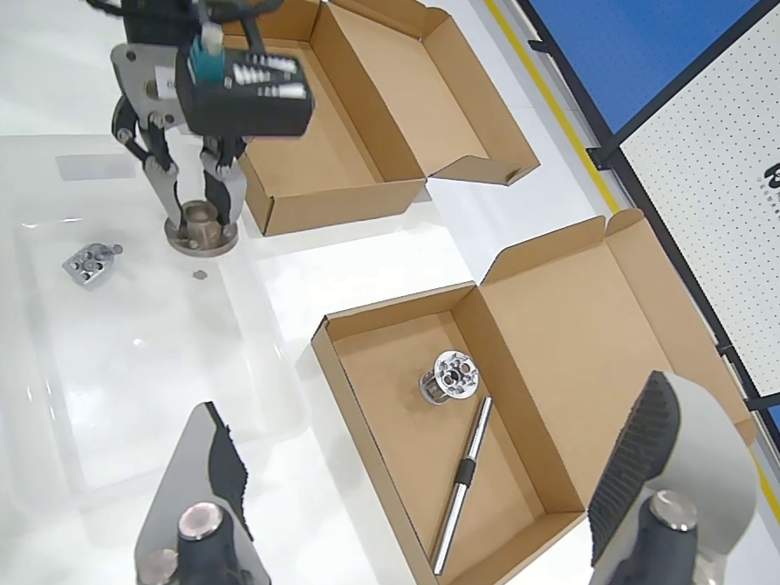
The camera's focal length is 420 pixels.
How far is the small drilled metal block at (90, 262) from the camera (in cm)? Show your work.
True span ≈ 4.6 cm
Edges: (72, 278), (112, 244)
Apparent span = sqrt((112 - 72)^2 + (278 - 244)^2) = 52 px
Depth = focal length * true span / apparent span = 420 * 4.6 / 52 = 37.2 cm
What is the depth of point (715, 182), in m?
1.617
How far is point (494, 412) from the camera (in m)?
0.537
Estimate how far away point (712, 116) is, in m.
1.546
